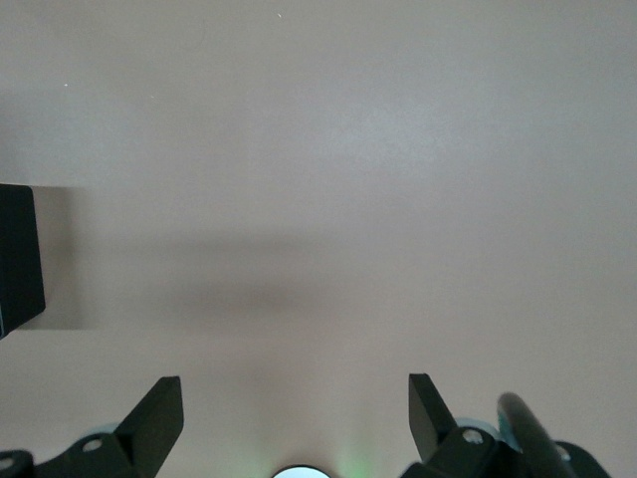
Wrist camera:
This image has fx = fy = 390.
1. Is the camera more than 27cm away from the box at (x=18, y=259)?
Yes
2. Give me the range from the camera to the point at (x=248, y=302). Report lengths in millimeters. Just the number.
673
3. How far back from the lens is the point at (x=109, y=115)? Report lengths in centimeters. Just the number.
62.6
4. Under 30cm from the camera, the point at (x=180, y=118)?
No
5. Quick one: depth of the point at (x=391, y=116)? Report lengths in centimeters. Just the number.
61.8
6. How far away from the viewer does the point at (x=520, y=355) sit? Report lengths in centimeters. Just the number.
67.8
